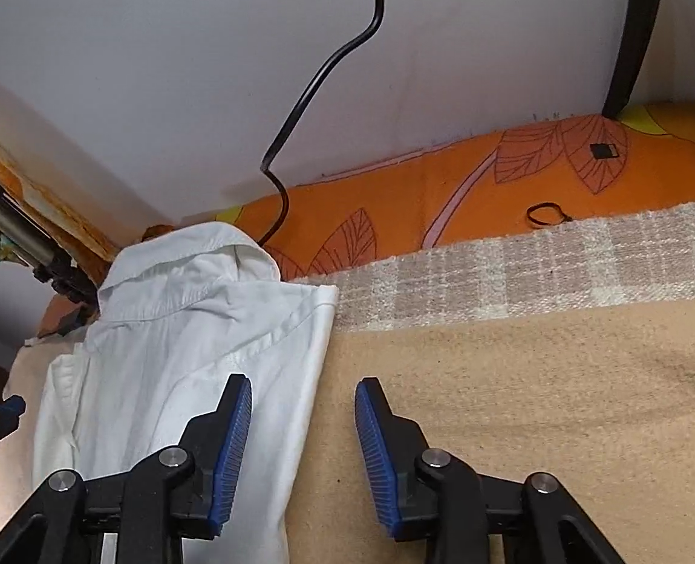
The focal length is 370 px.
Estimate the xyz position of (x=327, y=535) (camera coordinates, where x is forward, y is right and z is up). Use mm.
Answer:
(104, -4, -85)

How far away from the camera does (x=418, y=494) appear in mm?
65

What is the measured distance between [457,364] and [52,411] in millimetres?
243

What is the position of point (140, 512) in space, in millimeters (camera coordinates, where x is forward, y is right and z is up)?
(52, -38, -44)

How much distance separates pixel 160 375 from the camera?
16.2 cm

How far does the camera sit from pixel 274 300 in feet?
0.495

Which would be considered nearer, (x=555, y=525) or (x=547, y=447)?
(x=555, y=525)

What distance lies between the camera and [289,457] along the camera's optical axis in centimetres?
11.3

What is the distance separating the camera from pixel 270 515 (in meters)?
0.104

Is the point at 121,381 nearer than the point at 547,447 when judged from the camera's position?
No

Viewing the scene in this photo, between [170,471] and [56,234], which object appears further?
[56,234]

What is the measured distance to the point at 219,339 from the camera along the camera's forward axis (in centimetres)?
15.3

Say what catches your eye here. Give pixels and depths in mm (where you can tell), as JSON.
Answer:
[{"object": "orange leaf-print pillow", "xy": [478, 182]}, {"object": "tan fleece blanket", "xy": [538, 406], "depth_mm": 98}, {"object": "white cotton collared shirt", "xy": [199, 369], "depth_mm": 147}]

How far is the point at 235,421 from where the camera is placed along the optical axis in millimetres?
94

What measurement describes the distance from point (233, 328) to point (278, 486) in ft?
0.232

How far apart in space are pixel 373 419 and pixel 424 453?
0.020m

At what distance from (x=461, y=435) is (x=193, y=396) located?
106 mm

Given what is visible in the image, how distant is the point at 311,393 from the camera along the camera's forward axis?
0.124 meters
